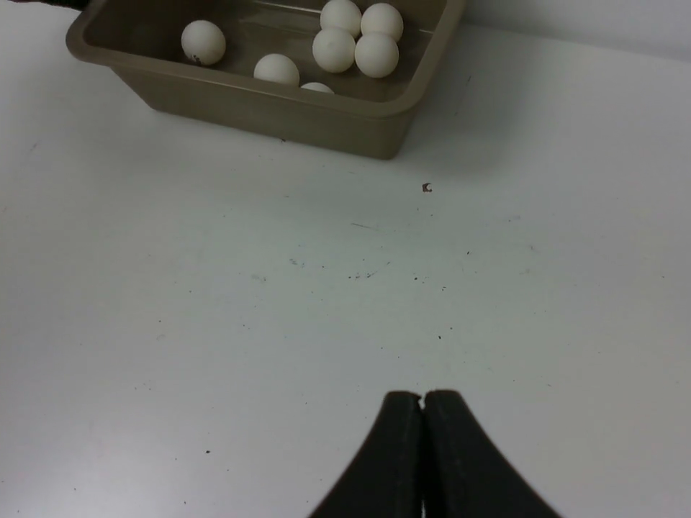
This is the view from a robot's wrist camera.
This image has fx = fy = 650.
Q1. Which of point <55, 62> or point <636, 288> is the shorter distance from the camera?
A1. Point <636, 288>.

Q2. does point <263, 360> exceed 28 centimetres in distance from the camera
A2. Yes.

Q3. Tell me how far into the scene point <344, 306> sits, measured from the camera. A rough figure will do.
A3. 50 centimetres.

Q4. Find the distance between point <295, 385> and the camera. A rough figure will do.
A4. 47 centimetres.

